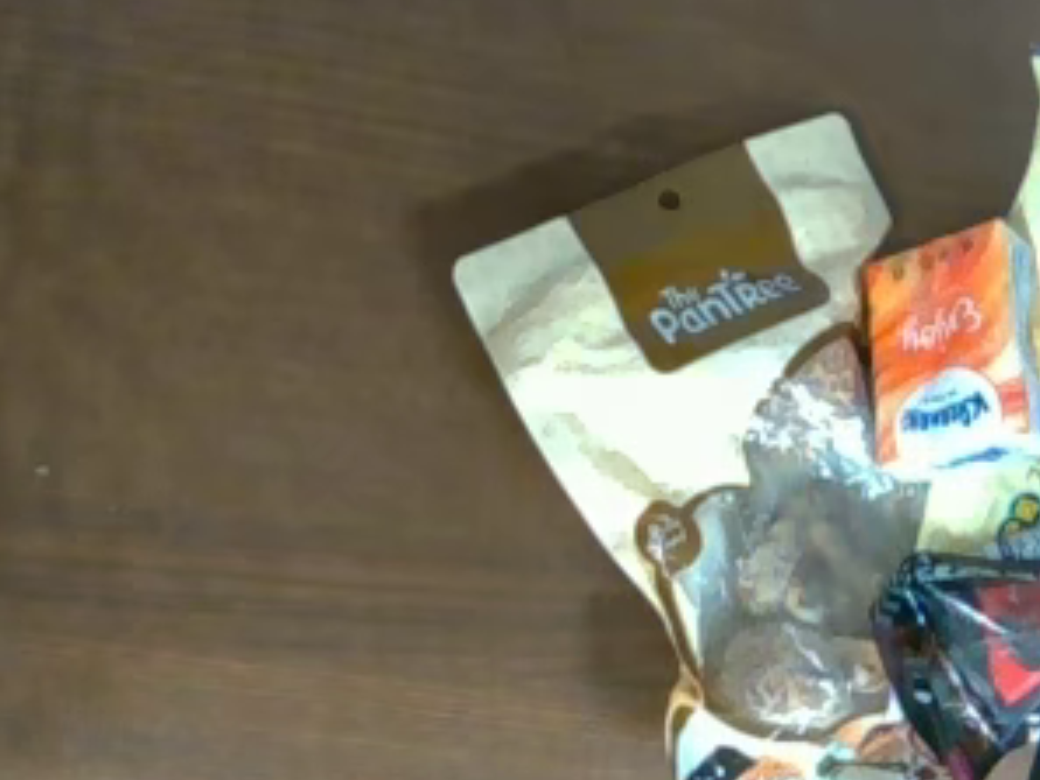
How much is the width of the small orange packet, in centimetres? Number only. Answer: 4.7
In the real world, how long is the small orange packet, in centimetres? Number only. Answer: 7.4
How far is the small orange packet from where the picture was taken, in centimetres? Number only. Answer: 35.1
